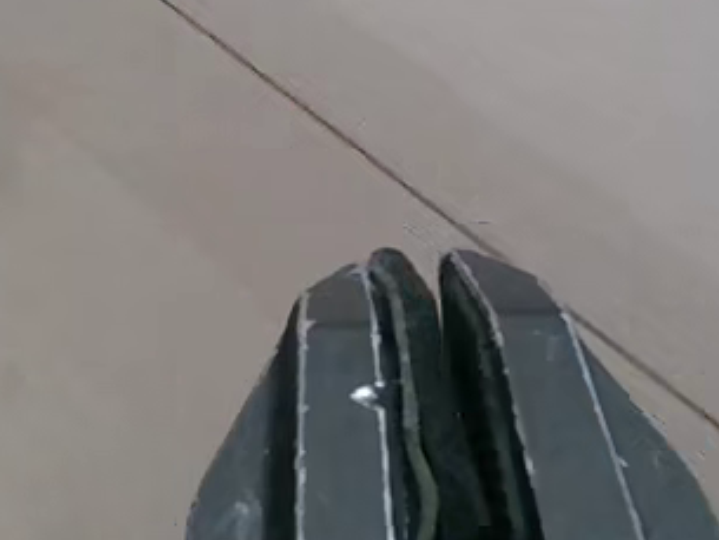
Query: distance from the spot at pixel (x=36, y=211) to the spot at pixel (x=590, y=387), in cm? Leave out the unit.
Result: 14.2
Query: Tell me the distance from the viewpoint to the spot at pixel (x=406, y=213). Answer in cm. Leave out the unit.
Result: 17.6
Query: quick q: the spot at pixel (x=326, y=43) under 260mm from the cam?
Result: Yes.
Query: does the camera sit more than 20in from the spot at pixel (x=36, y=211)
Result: No.
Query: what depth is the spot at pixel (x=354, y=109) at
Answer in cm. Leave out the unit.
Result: 18.3
